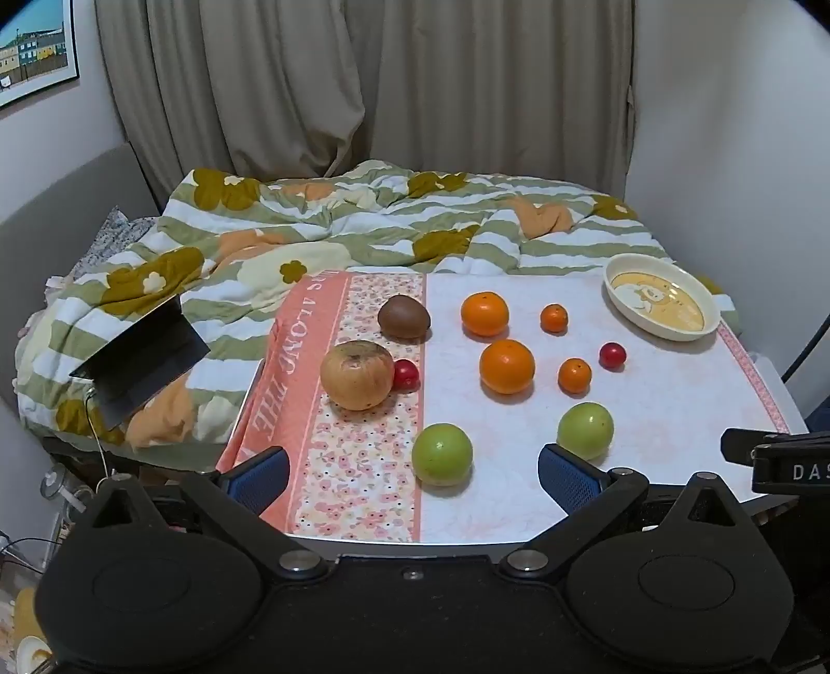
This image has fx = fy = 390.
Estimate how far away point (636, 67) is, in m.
0.991
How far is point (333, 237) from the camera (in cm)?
106.8
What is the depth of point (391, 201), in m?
1.188
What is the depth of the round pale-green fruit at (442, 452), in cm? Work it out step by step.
Real size ≈ 5.2 cm
Edges: (442, 423), (442, 486)
Size in pixels = 486 - 423 = 63 px
Distance = focal length * real size / size in pixels = 390 * 5.2 / 63 = 32.2 cm
